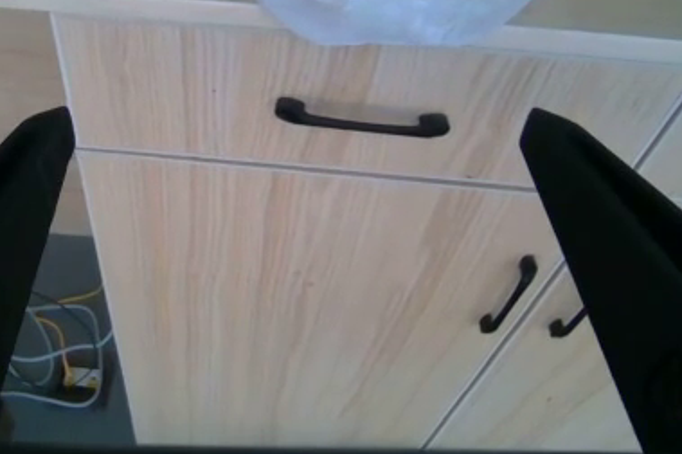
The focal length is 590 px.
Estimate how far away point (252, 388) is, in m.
0.767
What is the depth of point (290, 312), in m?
0.636
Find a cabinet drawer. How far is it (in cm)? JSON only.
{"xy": [177, 87], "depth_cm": 42.9}
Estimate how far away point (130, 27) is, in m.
0.395
